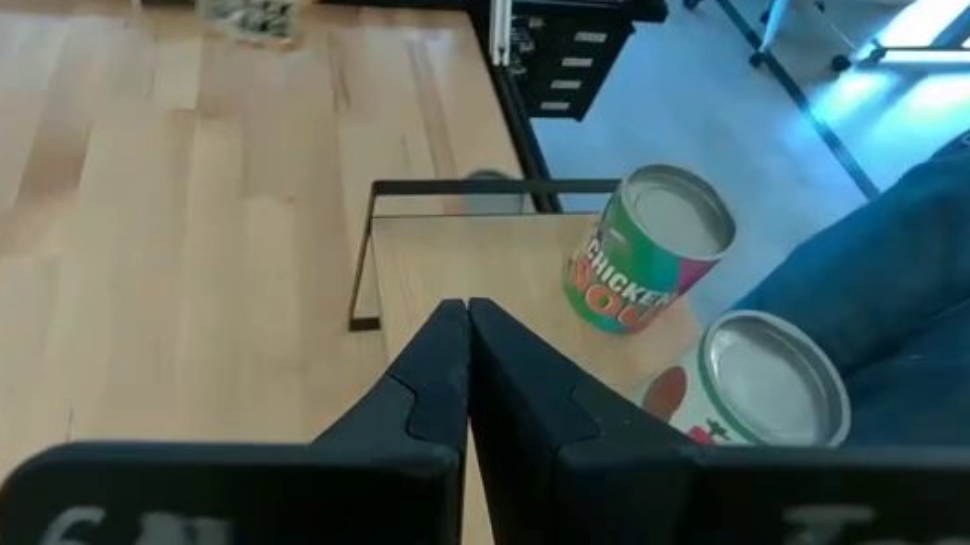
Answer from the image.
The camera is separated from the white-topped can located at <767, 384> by 10 in.
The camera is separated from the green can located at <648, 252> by 12 in.
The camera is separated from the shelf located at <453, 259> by 14 in.
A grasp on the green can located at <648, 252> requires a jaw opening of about 2 in.
